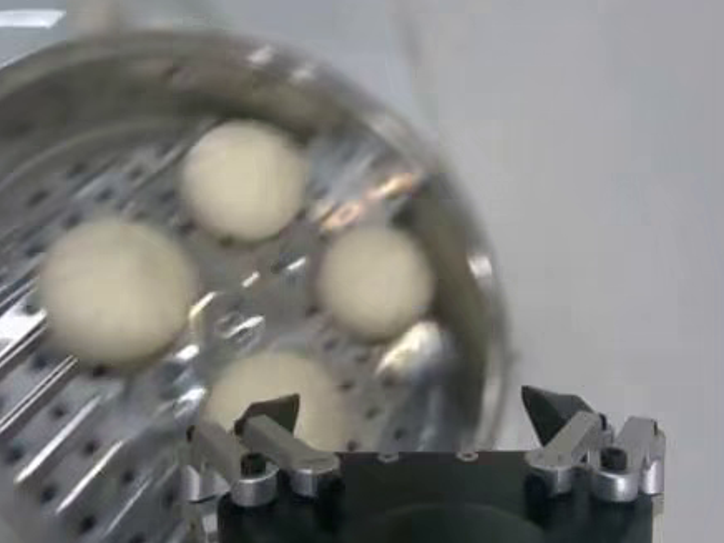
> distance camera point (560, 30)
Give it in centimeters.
The camera is 54.0 cm from point (560, 30).
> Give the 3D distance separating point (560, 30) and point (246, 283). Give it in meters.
Roughly 0.418 m in a straight line.
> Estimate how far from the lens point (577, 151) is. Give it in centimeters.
Roughly 52.2 cm from the viewpoint.
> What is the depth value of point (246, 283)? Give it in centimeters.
Point (246, 283) sits about 34.3 cm away.
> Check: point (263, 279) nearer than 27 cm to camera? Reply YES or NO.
NO.
